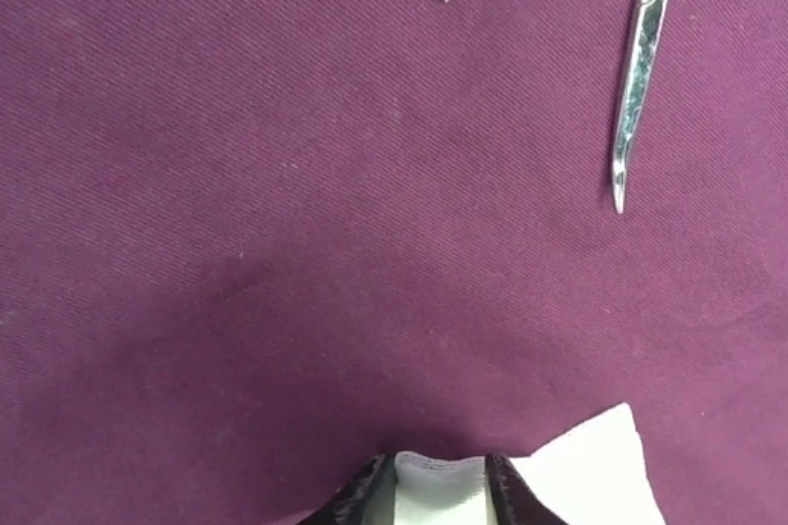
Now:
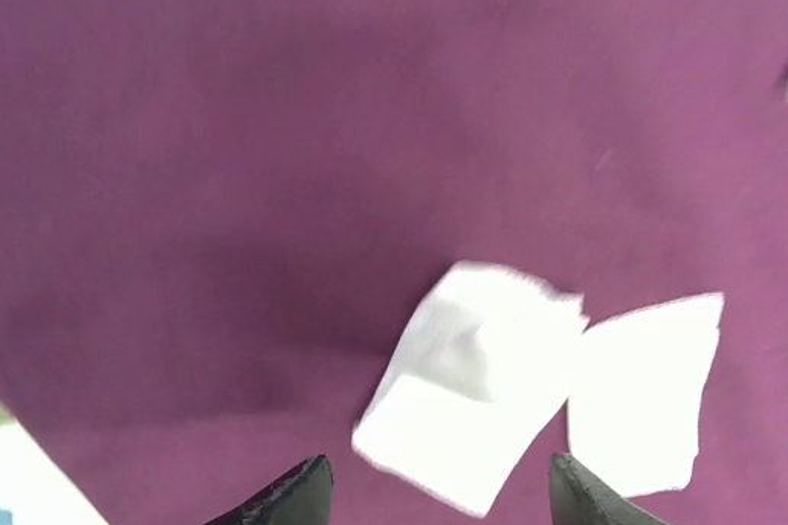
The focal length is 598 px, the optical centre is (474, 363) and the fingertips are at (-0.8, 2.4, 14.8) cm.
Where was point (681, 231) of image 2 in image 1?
[557, 369]
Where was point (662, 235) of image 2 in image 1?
[539, 378]
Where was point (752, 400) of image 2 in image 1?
[707, 462]
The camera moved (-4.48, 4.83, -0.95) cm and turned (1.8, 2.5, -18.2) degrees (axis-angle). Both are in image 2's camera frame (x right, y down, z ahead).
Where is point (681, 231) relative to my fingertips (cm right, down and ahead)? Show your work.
Match in image 1: (557, 369)
Lens distortion: small
With the camera's turn undone = (557, 369) rotated by (-1.8, -2.5, 18.2) degrees = (522, 409)
Parallax in y = 409 - 231 = 178 px
Pixels from centre = 409 - 363 = 46 px
Depth = (focal length × move down - pixels from centre × move ahead) / parallax = (598 × 4.83 - 46 × (-0.95)) / 178 = (2888.34 - (-43.7)) / 178 = 2932.04 / 178 = 16.5 cm
Right of the camera = (x - centre x) × depth / focal length = (681 - 474) × 16.5 / 598 = 5.7 cm
Down from the camera = (y - centre y) × depth / focal length = (231 - 363) × 16.5 / 598 = -3.6 cm
From the fingertips = (right, down, depth) - fingertips = (5.7, -3.6, 16.5) - (-0.8, 2.4, 14.8) = (6.5, -6.0, 1.7) cm
Is that point where the fingertips would close? no
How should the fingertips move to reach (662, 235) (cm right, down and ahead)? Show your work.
Match in image 1: (539, 378)
Lens distortion: small
With the camera's turn undone = (539, 378) rotated by (-1.8, -2.5, 18.2) degrees = (502, 412)
Parallax in y = 412 - 235 = 177 px
Pixels from centre = 412 - 363 = 49 px
Depth = (focal length × move down - pixels from centre × move ahead) / parallax = (598 × 4.83 - 49 × (-0.95)) / 177 = (2888.34 - (-46.55)) / 177 = 2934.89 / 177 = 16.6 cm
Right of the camera = (x - centre x) × depth / focal length = (662 - 474) × 16.6 / 598 = 5.2 cm
Down from the camera = (y - centre y) × depth / focal length = (235 - 363) × 16.6 / 598 = -3.6 cm
From the fingertips = (right, down, depth) - fingertips = (5.2, -3.6, 16.6) - (-0.8, 2.4, 14.8) = (6.0, -6.0, 1.8) cm
Is that point where the fingertips would close? no
